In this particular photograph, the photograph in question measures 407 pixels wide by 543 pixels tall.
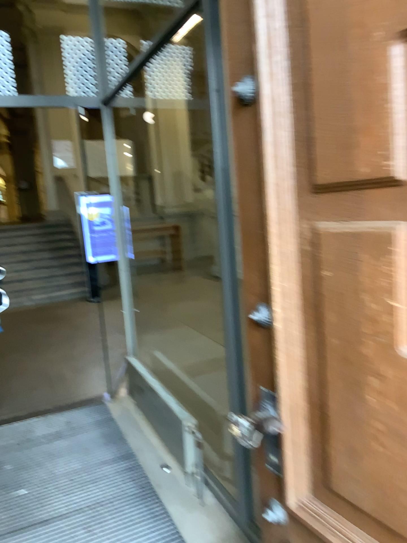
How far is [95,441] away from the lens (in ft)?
9.89

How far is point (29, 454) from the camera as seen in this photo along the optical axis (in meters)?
2.93

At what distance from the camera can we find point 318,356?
0.96 meters

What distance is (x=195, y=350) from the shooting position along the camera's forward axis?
4.78 m

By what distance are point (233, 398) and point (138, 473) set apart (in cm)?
105

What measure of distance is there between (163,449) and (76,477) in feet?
1.71

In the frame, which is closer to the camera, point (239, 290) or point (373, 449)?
point (373, 449)

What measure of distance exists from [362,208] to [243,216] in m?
0.35

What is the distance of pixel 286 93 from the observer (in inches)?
36.5

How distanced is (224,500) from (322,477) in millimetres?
1438

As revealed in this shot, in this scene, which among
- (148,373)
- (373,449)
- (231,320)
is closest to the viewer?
(373,449)

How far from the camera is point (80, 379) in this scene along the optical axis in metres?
4.12

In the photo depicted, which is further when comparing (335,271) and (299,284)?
(299,284)

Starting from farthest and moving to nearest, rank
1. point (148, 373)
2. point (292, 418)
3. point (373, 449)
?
point (148, 373) > point (292, 418) > point (373, 449)

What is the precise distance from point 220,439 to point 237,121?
6.34 feet

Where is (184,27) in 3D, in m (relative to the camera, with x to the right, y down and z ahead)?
(-0.09, -1.06, 1.99)

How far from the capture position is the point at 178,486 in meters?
2.45

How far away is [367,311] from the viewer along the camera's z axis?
0.83 meters

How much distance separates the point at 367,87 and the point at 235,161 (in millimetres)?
439

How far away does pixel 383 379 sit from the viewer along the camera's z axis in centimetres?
81

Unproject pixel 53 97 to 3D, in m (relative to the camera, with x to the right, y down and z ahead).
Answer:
(-1.11, -1.26, 3.32)

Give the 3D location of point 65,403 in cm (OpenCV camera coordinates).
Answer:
(-112, 107, 366)

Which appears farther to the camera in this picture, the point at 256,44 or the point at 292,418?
the point at 292,418
